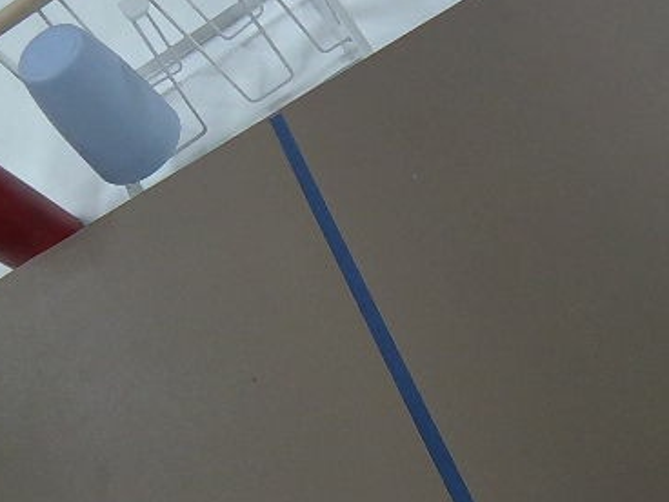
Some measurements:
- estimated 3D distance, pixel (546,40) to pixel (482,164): 9.3 cm
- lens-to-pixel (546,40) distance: 54.3 cm
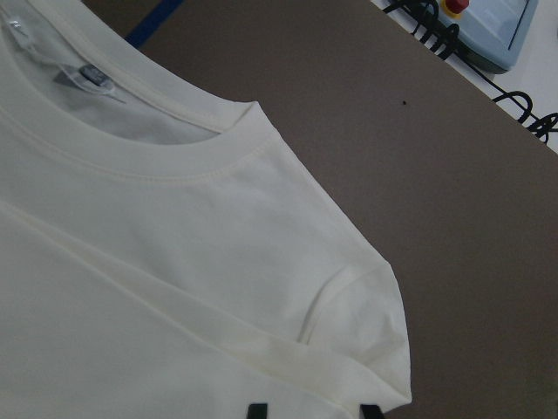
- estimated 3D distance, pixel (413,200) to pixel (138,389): 22.5 cm
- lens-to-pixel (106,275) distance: 20.5 cm
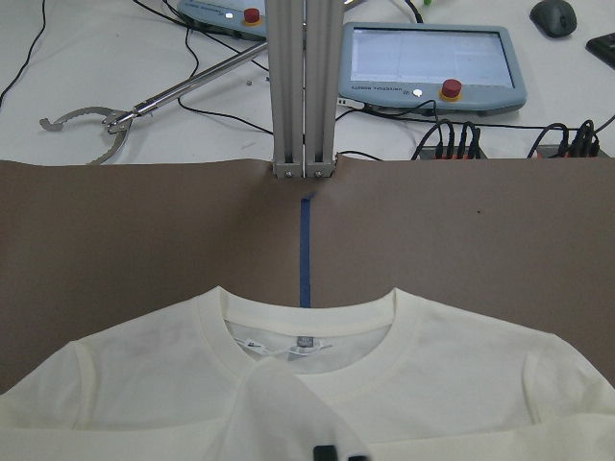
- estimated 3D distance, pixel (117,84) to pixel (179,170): 36.8 cm
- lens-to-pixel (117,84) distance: 77.3 cm
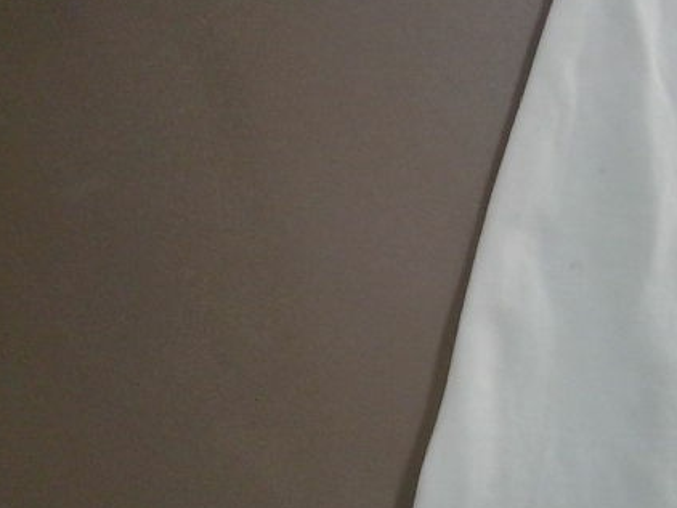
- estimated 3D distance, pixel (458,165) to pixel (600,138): 3.8 cm
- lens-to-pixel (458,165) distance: 17.7 cm
